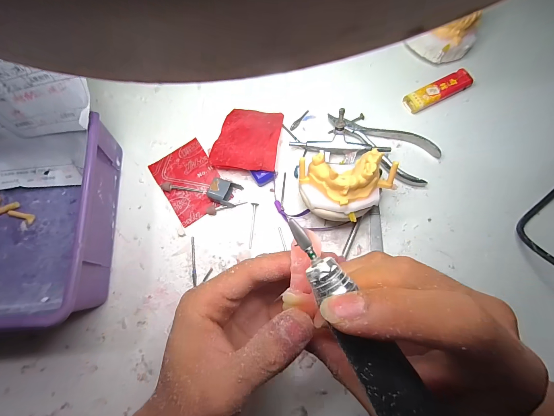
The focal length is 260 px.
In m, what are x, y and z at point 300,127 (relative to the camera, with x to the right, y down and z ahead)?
(0.026, -0.091, 0.296)

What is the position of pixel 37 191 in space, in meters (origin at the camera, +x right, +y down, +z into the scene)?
(-0.251, -0.017, 0.275)

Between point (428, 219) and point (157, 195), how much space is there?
28.0cm

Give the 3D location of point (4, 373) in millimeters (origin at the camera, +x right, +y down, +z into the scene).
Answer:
(-241, 146, 230)

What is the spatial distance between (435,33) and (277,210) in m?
0.273

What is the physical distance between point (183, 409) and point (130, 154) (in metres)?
0.257

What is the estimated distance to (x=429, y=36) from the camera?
302 millimetres

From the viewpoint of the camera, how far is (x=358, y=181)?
0.207 m

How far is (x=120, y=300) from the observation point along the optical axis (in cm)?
24.6

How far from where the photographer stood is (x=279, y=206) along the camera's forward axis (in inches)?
10.43

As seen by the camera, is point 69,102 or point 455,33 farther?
point 455,33

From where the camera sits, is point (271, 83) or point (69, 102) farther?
point (271, 83)

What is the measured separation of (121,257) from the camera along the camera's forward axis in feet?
0.844

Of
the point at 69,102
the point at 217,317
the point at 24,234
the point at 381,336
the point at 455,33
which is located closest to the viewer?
the point at 381,336

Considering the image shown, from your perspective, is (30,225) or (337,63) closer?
(30,225)

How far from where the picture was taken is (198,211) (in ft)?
0.883

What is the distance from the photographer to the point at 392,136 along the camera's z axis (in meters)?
0.294

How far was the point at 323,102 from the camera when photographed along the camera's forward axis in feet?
1.000

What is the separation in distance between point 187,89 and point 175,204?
144 millimetres

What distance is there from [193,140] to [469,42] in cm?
33.3

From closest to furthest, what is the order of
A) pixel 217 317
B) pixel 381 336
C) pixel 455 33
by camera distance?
pixel 381 336 < pixel 217 317 < pixel 455 33

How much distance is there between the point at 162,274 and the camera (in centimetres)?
25.1

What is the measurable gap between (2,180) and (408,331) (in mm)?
385
